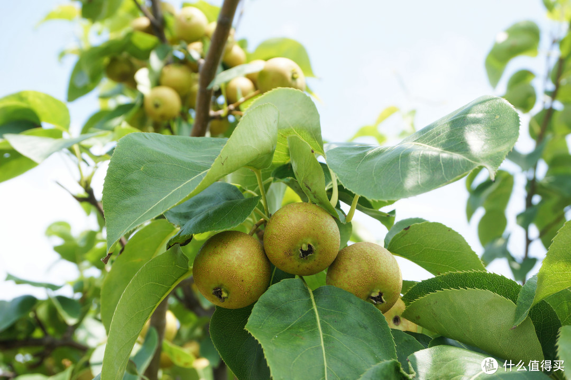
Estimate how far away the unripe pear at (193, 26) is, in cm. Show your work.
Edge pixels: (190, 6), (190, 42)
Real span ≈ 3.9 cm
Span in pixels = 42 - 6 = 36 px
Focal length ≈ 870 px
Distance = focal length * real span / span in pixels = 870 * 3.9 / 36 = 94.2 cm
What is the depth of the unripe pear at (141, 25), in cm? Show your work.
Edge pixels: (130, 24), (151, 24)
Real span ≈ 2.5 cm
Span in pixels = 151 - 130 = 21 px
Distance = focal length * real span / span in pixels = 870 * 2.5 / 21 = 103.6 cm
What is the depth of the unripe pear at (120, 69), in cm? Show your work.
Edge pixels: (105, 70), (135, 70)
Real span ≈ 3.7 cm
Span in pixels = 135 - 105 = 30 px
Distance = focal length * real span / span in pixels = 870 * 3.7 / 30 = 107.3 cm
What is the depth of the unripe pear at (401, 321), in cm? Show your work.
Edge pixels: (397, 299), (416, 332)
Real span ≈ 2.2 cm
Span in pixels = sqrt((416 - 397)^2 + (332 - 299)^2) = 38 px
Distance = focal length * real span / span in pixels = 870 * 2.2 / 38 = 50.4 cm
